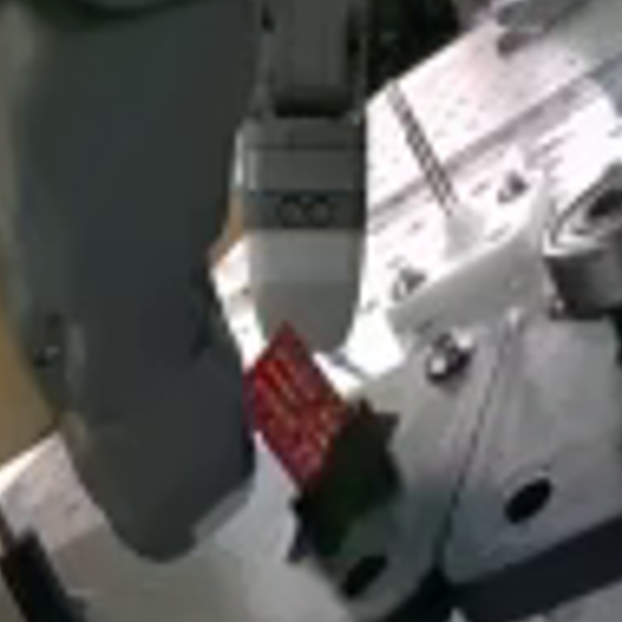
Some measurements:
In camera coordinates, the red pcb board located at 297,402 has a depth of 0.15 meters.
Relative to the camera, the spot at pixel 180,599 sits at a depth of 0.16 meters.
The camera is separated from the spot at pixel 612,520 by 0.10 meters.
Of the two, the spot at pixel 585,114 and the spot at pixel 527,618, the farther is the spot at pixel 585,114.
